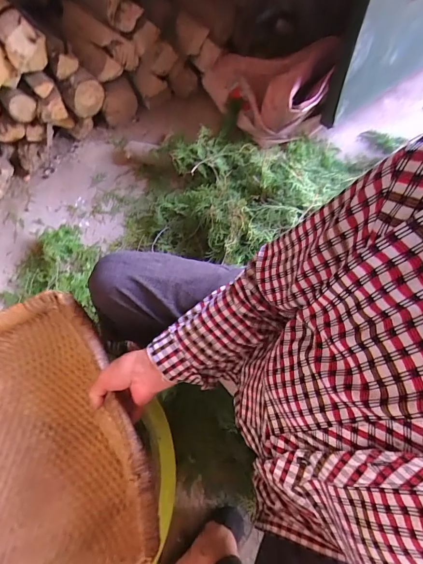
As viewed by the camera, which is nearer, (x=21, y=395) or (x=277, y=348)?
(x=277, y=348)

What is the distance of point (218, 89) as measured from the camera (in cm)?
108.1

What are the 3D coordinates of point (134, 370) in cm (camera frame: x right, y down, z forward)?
(-9.6, 11.0, 42.4)

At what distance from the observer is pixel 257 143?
1.03 metres

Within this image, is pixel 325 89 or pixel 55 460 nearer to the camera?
pixel 55 460

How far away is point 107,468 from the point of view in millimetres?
516

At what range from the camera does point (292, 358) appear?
0.32 meters

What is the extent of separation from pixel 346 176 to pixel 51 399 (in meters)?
0.88

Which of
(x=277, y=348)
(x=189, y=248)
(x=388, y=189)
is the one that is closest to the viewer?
(x=388, y=189)

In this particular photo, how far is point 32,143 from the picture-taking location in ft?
3.22

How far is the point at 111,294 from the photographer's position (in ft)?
1.44

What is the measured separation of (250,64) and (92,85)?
19.32 inches

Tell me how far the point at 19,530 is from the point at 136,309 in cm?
36.0

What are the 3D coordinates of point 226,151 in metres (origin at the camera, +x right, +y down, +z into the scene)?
(0.043, -0.365, 0.956)

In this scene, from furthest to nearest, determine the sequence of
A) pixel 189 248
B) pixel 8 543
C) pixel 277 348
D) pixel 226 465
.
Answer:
pixel 189 248 > pixel 226 465 > pixel 8 543 > pixel 277 348

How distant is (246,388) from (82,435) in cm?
28.7

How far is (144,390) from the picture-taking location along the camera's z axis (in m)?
0.43

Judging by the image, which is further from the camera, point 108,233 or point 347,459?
point 108,233

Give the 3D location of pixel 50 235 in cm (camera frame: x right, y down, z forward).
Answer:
(-43.2, -12.4, 91.6)

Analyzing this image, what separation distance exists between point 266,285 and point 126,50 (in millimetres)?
952

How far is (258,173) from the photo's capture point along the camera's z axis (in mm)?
830

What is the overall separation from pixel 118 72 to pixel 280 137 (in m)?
0.52

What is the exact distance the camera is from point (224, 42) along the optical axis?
4.166 ft
